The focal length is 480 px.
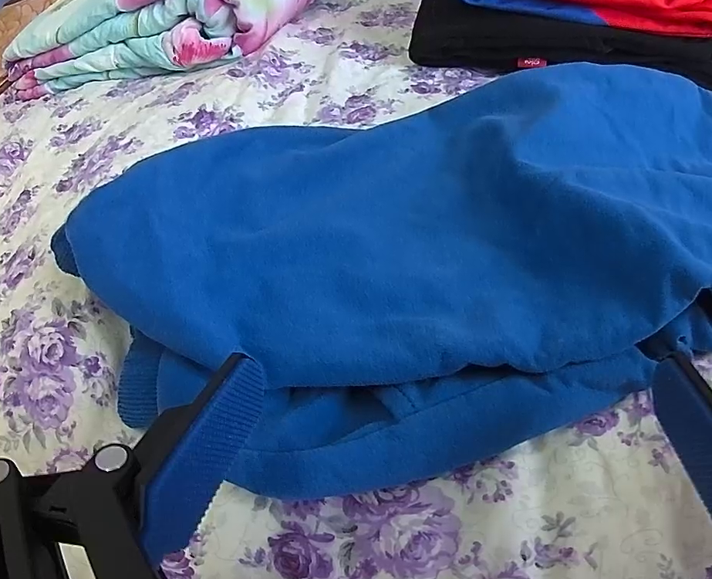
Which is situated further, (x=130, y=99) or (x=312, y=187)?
(x=130, y=99)

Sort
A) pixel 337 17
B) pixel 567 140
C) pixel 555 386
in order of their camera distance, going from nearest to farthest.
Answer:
pixel 555 386 → pixel 567 140 → pixel 337 17

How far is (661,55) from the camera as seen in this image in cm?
26.0

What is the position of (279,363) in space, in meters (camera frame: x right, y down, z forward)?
(-0.025, 0.024, 0.150)

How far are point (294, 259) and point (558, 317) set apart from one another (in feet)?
0.30

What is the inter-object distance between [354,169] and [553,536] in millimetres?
161

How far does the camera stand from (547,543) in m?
0.11

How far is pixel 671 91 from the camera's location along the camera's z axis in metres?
0.20

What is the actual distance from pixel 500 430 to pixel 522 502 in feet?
0.08

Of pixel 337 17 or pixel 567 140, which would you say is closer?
pixel 567 140

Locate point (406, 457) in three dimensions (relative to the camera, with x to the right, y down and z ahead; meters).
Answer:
(0.013, 0.050, 0.134)

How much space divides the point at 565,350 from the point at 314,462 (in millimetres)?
83

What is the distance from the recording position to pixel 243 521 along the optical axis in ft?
0.45

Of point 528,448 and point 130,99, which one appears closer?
point 528,448

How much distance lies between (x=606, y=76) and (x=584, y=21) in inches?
4.36

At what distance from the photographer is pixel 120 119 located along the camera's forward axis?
0.33m

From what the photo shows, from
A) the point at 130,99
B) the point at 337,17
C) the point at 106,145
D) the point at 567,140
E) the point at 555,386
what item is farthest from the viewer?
the point at 337,17

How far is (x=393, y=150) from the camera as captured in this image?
21.1 centimetres

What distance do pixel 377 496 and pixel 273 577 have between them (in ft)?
0.14

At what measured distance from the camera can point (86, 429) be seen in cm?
16.1

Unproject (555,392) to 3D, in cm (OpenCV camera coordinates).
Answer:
(5.8, 3.2, 13.1)

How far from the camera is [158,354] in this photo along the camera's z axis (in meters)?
0.17

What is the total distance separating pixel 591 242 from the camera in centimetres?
14.0
